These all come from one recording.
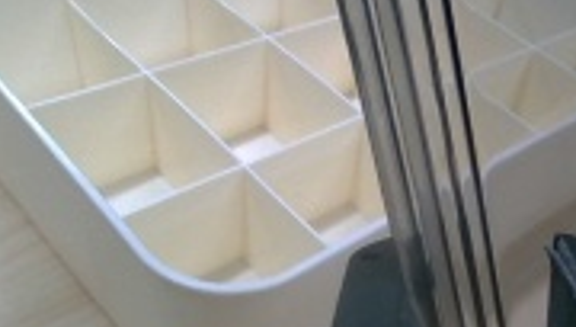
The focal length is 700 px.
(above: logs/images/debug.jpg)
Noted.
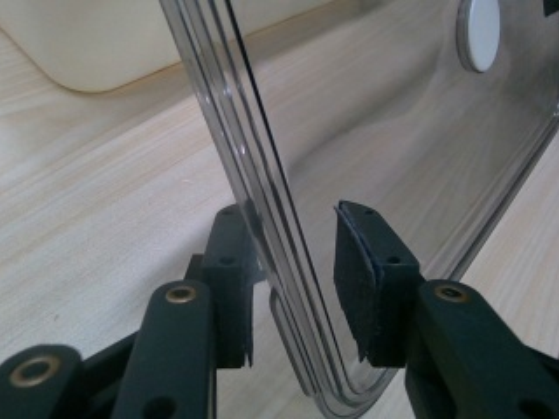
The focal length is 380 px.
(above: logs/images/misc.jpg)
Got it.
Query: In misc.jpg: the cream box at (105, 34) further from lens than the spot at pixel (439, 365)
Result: yes
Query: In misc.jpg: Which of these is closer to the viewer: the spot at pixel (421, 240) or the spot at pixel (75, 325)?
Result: The spot at pixel (75, 325) is closer to the camera.
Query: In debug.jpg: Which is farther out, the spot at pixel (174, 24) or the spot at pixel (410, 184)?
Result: The spot at pixel (174, 24), by depth.
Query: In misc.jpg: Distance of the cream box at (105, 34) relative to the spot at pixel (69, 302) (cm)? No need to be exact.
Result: About 12 cm, straight-line.
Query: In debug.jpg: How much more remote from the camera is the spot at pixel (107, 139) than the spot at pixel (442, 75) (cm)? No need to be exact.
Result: The spot at pixel (107, 139) sits 21 cm further back.
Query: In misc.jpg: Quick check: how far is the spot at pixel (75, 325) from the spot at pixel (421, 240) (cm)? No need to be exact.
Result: Roughly 17 cm.
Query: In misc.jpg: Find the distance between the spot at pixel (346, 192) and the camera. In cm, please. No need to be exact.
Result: Close to 21 cm.
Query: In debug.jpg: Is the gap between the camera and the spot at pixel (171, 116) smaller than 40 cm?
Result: yes
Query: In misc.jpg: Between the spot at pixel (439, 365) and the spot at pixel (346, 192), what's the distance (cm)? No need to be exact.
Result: Close to 15 cm.
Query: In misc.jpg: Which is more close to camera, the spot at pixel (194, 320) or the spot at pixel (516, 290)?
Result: the spot at pixel (194, 320)
